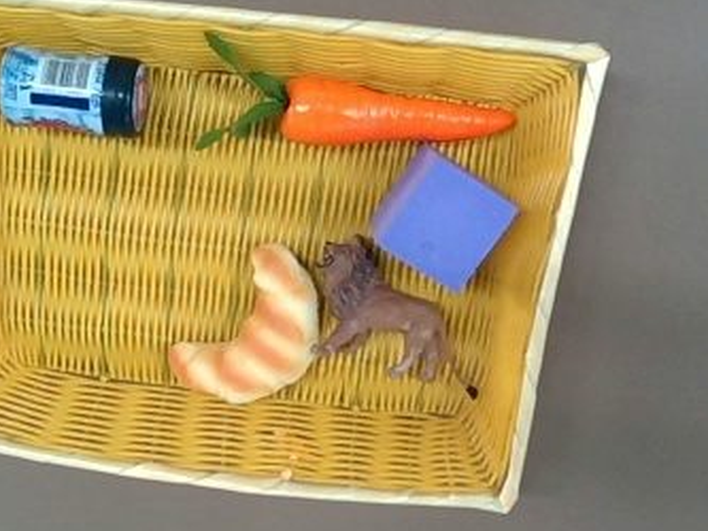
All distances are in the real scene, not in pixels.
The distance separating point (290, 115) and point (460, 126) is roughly 10.2 centimetres.
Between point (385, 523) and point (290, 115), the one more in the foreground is point (290, 115).
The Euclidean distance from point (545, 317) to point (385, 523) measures 21.6 centimetres.
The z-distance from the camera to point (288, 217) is 53.7 centimetres.
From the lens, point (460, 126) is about 49.7 centimetres away.
